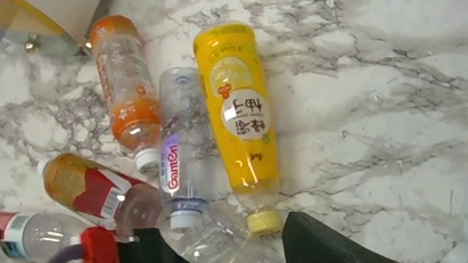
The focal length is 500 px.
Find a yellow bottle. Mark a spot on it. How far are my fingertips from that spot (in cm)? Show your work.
Where the fingertips would meet: pixel (137, 220), depth ≈ 14.9 cm
Yellow bottle: pixel (226, 48), depth ≈ 50.0 cm
Forward = object depth - fingertip depth = 50.0 - 14.9 = 35.1 cm
Right of the fingertips ≈ 7.3 cm
Down from the fingertips ≈ -13.1 cm
Total distance = √(forward² + right² + down²) = √(35.1² + 7.3² + (-13.1)²) = 38.2 cm
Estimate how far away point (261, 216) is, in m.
0.46
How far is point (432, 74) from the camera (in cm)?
44.3
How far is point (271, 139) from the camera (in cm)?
47.9
